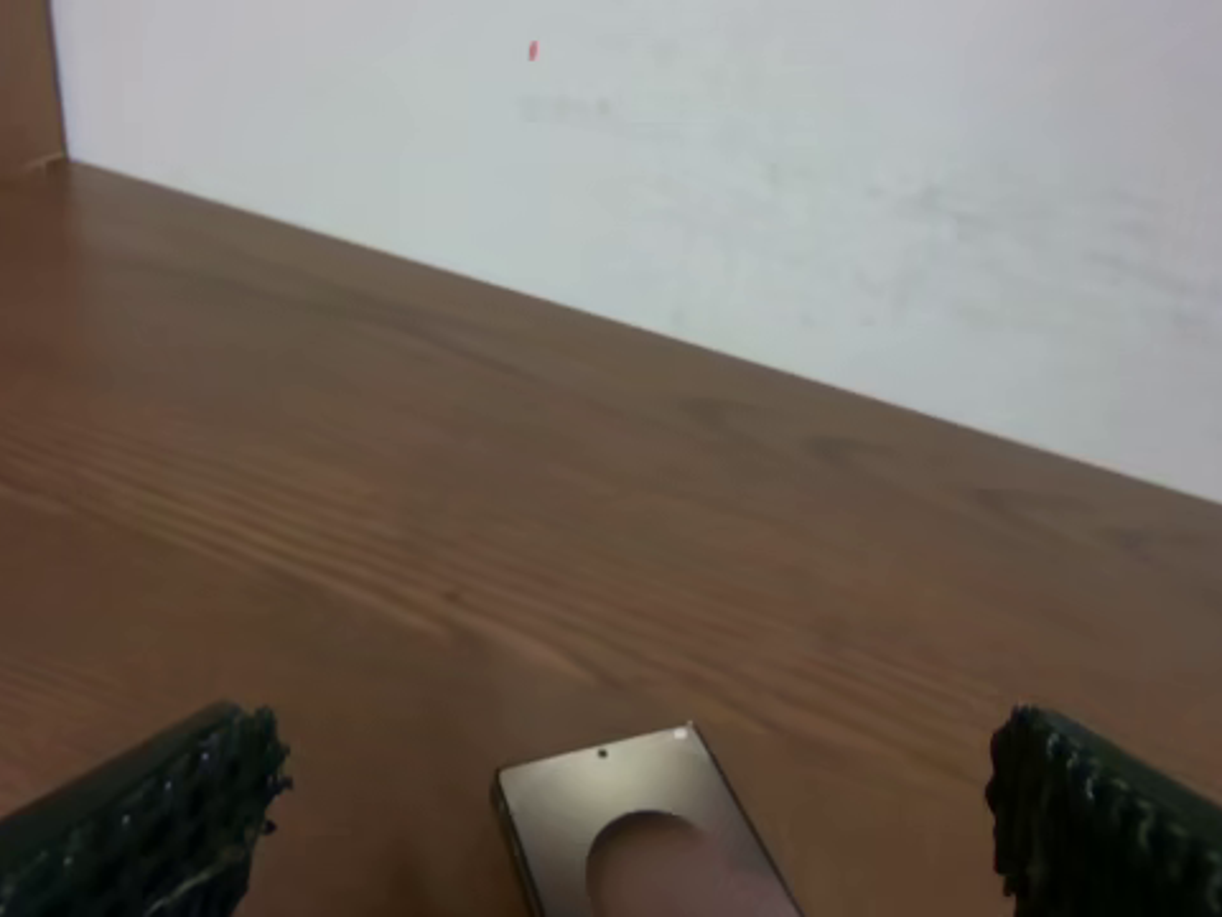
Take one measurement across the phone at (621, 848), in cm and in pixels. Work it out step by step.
Physical size ≈ 7.7 cm
Opposite edges: (519, 873), (746, 819)
Size in the image = √((746 - 519)² + (873 - 819)²) = 233 px
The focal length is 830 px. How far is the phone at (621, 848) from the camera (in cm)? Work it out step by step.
Distance from the camera = focal length × physical size / size in the image = 830 × 7.7 / 233 = 27.4 cm
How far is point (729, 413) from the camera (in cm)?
54.1
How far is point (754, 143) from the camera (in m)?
0.556
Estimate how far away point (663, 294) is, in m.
0.617
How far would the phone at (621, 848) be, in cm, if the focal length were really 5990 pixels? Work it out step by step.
Distance from the camera = focal length × physical size / size in the image = 5990 × 7.7 / 233 = 198.0 cm
